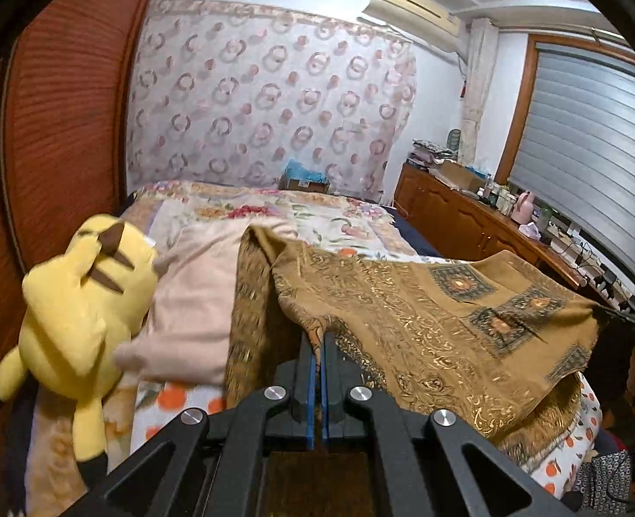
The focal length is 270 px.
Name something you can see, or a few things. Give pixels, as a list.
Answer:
- yellow plush toy (77, 309)

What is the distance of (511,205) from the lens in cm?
142.2

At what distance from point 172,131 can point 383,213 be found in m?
1.519

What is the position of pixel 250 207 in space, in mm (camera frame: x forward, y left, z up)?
(1096, 280, 217)

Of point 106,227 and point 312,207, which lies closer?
point 106,227

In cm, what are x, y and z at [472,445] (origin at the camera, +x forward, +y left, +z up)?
(4.8, -4.0, -4.7)

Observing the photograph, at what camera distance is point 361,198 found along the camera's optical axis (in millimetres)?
2148

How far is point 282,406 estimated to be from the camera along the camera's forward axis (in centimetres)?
7.2

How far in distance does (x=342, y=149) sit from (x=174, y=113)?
1.265 meters

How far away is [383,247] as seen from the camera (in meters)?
1.042

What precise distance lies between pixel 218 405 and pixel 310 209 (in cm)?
108.3

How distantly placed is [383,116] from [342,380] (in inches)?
85.02

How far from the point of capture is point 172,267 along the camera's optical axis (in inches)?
10.51

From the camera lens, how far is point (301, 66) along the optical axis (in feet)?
5.034

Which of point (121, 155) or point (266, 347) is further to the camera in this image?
point (121, 155)

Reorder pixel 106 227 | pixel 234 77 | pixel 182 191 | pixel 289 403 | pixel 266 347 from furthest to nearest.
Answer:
pixel 234 77 → pixel 182 191 → pixel 106 227 → pixel 266 347 → pixel 289 403

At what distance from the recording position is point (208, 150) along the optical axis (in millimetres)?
1686

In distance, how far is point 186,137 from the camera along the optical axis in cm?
159.2
